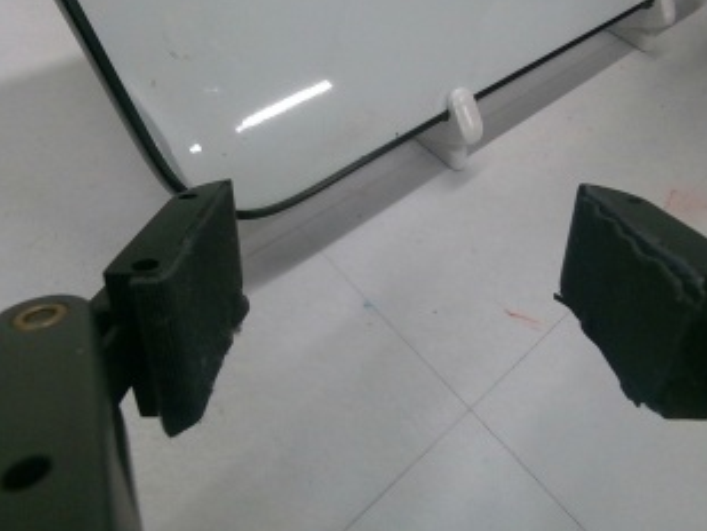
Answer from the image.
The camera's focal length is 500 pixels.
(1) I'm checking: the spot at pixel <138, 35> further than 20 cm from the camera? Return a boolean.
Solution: False
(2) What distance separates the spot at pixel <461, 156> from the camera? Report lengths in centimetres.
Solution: Around 21.5 cm.
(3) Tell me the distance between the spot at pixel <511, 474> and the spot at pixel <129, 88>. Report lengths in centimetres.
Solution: ~15.6 cm
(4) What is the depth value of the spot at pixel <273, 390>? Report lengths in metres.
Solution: Somewhere near 0.159 m.
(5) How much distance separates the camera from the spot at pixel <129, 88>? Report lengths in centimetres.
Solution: Looks like 13.5 cm.
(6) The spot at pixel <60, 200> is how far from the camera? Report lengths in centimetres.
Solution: Depth: 19.3 cm.
